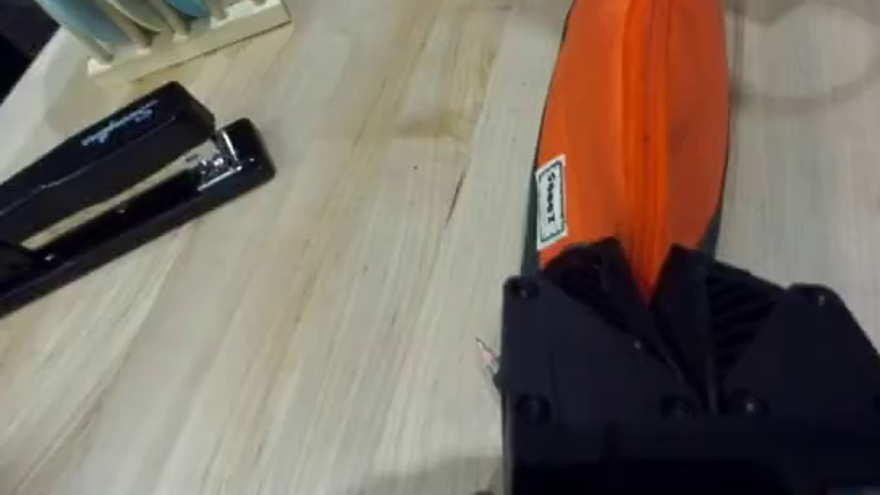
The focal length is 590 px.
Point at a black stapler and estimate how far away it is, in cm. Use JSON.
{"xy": [97, 165], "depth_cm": 27.2}
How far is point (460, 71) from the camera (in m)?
0.345
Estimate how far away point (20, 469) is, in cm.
26.5
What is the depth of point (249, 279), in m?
0.297
